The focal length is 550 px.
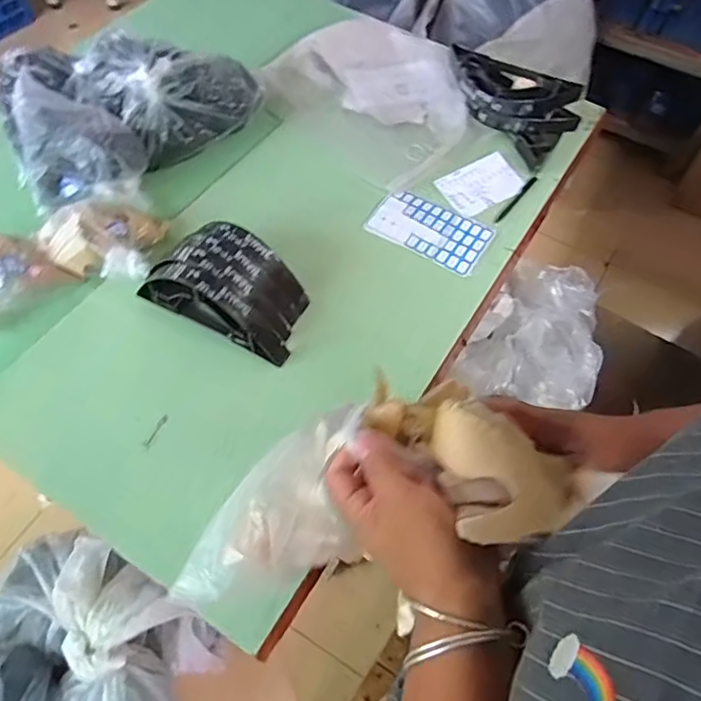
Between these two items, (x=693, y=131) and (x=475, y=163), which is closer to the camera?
(x=475, y=163)

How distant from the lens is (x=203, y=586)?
54.7cm

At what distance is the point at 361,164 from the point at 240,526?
725 mm

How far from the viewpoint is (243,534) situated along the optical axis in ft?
1.754

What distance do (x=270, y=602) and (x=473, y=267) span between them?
1.975 ft

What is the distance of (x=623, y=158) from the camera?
79.24 inches

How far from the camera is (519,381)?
40.23 inches

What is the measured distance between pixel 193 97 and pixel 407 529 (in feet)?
2.829

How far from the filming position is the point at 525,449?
13.81 inches

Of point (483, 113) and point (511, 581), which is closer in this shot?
point (511, 581)

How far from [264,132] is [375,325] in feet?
1.580

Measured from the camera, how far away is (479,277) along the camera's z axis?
91.2cm

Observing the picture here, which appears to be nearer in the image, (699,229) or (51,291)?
(51,291)

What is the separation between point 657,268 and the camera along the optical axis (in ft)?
6.334

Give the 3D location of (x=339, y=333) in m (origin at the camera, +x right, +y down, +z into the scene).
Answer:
(-0.018, -0.027, 0.867)

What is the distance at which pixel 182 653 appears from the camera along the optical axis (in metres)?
1.183

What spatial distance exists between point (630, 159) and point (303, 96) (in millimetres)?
1459

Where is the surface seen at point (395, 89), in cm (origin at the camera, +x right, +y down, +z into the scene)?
(9.1, -52.9, 111.1)

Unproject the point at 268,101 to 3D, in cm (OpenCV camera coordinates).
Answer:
(-16.3, -49.4, 109.0)

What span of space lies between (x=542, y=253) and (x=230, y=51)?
119.1 cm

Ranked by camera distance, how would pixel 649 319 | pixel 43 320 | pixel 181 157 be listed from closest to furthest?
pixel 43 320
pixel 181 157
pixel 649 319

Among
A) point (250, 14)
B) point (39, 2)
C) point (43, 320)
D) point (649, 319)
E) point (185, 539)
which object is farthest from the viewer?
point (39, 2)

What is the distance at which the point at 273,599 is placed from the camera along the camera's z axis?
583mm
